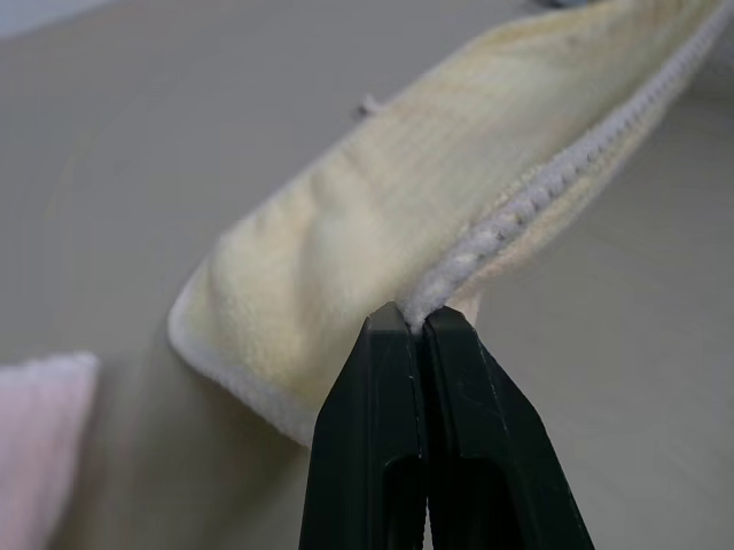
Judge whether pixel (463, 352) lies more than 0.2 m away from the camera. No
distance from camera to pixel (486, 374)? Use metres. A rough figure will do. 0.07 m from the camera.
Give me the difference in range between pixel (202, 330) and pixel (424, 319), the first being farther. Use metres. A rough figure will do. It's 0.12 m deeper.
